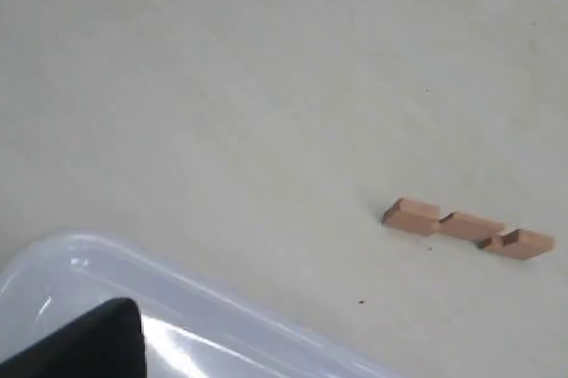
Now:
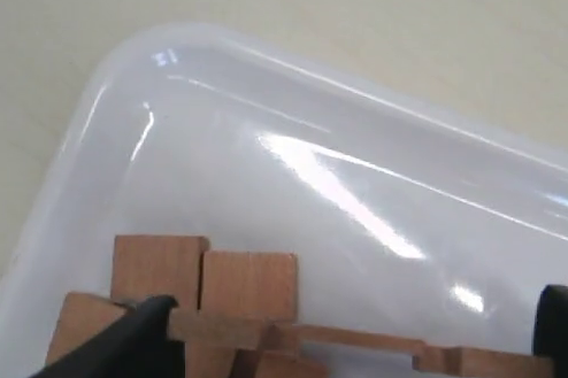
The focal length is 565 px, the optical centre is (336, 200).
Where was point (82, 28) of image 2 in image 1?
out of view
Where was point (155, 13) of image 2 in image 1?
[62, 219]
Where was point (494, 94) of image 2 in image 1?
[300, 301]
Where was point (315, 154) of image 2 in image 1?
[174, 334]
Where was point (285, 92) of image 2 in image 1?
[157, 288]
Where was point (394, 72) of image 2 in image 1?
[236, 280]
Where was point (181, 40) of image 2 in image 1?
[82, 244]
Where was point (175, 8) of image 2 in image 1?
[79, 217]
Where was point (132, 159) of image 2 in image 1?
[25, 330]
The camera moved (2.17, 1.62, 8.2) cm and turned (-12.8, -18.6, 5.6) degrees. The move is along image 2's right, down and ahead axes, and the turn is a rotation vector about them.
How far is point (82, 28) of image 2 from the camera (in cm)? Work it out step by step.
Same point in image 1: out of view, so can't triangulate
Depth ≈ 17.6 cm
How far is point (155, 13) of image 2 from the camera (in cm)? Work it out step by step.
Same point in image 1: (62, 219)
Lens distortion: small
Corrected for the turn = (62, 219) rotated by (12.8, 18.6, -5.6) degrees = (259, 111)
Parallax in x = 259 − 155 = 104 px
Pixels from centre = 259 − 336 = -77 px
Depth = (focal length × move right − pixels from centre × move ahead) ÷ parallax = (565 × 2.17 − (-77) × 8.2) ÷ 104 = (1226.05 − (-631.4)) ÷ 104 = 1857.45 ÷ 104 = 17.9 cm
